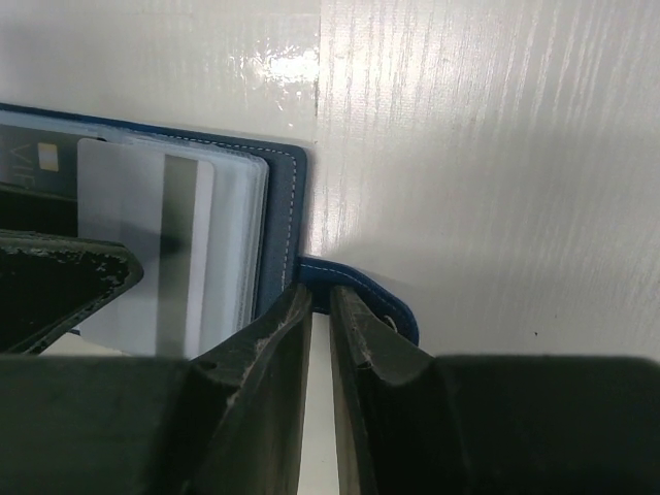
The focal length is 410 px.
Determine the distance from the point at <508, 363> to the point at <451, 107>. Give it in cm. 11.1 centimetres
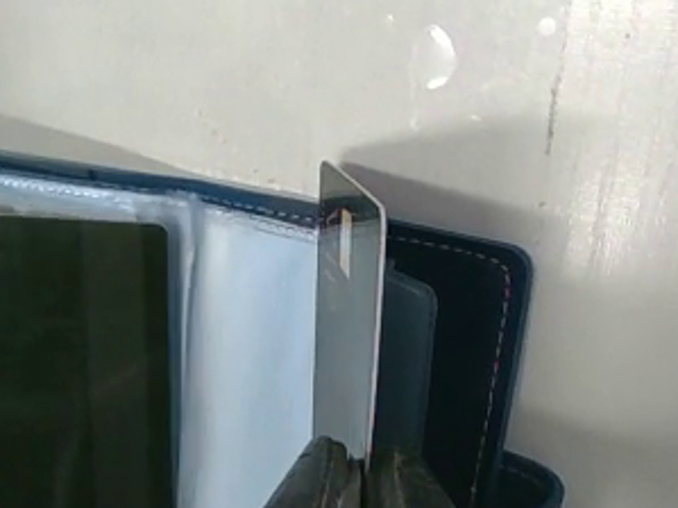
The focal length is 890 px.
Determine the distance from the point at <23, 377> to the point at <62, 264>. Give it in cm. 2.9 centimetres
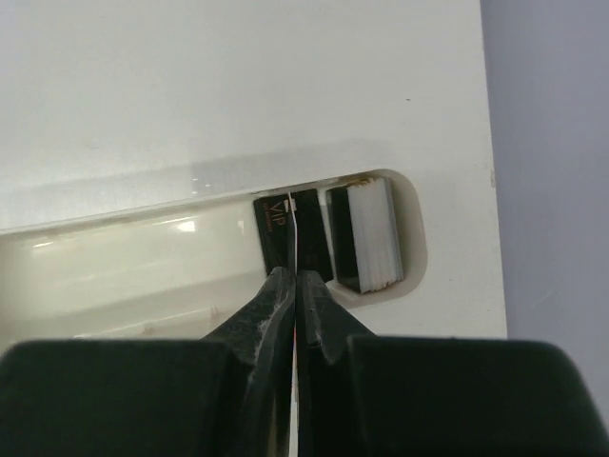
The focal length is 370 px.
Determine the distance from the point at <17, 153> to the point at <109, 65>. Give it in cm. 10.0 centimetres
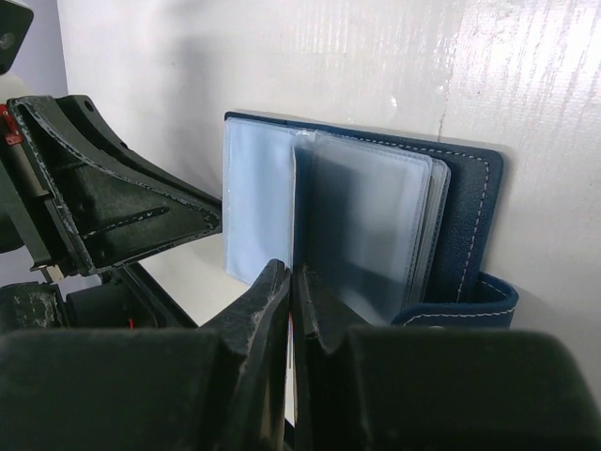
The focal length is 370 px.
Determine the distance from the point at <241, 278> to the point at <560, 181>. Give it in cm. 16.7 centimetres
